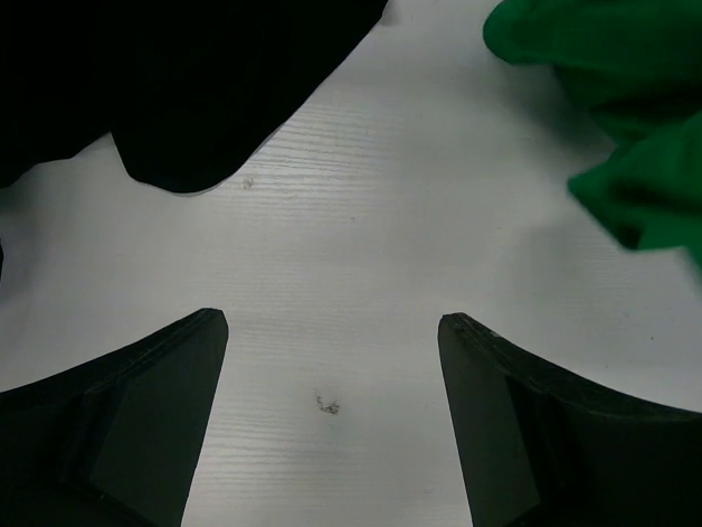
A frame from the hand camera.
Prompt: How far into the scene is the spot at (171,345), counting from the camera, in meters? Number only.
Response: 0.106

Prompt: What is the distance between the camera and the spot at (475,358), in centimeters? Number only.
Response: 11.0

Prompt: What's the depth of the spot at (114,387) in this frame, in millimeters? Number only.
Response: 80

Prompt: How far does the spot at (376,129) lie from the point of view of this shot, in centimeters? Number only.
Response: 30.4

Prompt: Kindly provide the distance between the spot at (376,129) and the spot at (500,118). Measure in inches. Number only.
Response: 3.5

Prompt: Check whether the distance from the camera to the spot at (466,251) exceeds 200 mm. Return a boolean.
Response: True

